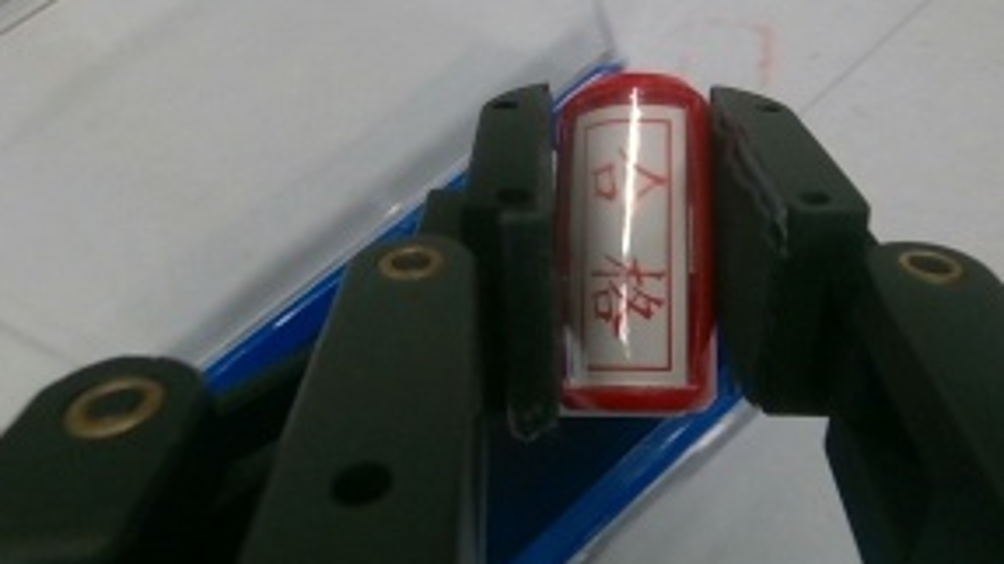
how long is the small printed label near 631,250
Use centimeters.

The longest side of the small printed label near 631,250 is approximately 3.8 cm.

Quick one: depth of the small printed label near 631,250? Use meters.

Looking through the camera, the small printed label near 631,250 is about 0.103 m away.

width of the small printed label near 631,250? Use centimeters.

Measured across, the small printed label near 631,250 comes to 1.5 cm.

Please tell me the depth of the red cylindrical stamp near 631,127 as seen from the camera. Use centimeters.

The red cylindrical stamp near 631,127 appears at a camera distance of 10.6 cm.

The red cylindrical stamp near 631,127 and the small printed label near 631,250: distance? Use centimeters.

The red cylindrical stamp near 631,127 and the small printed label near 631,250 sit about 1.7 cm from each other.

